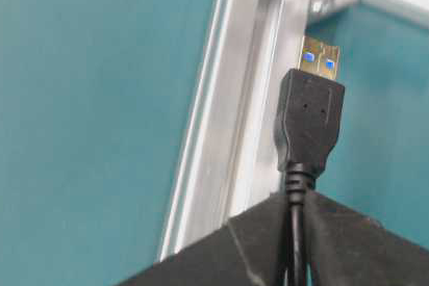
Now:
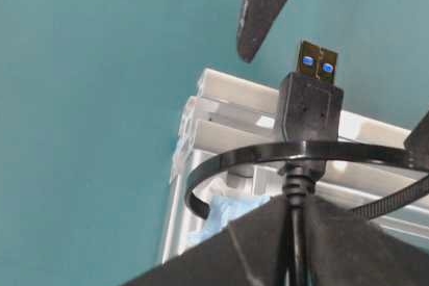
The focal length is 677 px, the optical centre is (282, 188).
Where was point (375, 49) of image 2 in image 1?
out of view
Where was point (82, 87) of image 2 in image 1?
out of view
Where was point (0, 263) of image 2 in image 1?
out of view
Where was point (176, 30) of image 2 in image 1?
out of view
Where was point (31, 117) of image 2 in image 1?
out of view
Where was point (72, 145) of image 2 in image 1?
out of view
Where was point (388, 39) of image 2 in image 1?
out of view
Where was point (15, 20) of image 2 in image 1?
out of view
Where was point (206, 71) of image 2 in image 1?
out of view
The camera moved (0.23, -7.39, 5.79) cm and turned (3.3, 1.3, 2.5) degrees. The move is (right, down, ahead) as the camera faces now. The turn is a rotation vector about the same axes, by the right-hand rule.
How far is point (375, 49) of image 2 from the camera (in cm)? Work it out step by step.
In image 1: out of view, so can't triangulate
Estimated depth ≈ 25.5 cm
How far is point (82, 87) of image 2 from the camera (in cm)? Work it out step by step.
In image 1: out of view, so can't triangulate
Estimated depth ≈ 20.7 cm
